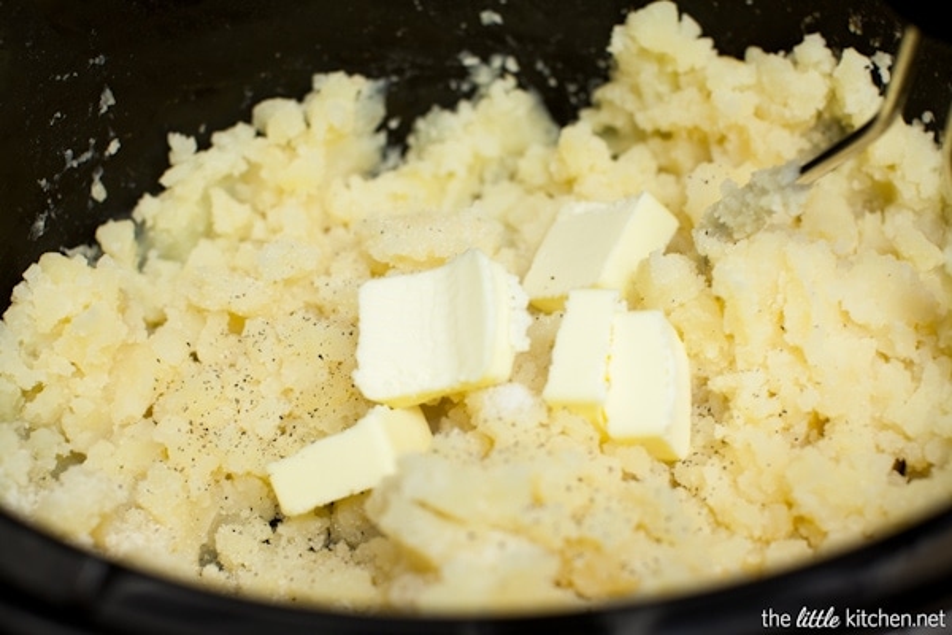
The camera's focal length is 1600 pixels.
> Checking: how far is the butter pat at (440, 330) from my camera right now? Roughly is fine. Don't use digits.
thirty-three centimetres
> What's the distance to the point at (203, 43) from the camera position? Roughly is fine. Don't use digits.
thirty-six centimetres
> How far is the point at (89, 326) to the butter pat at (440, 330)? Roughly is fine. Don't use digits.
seven centimetres
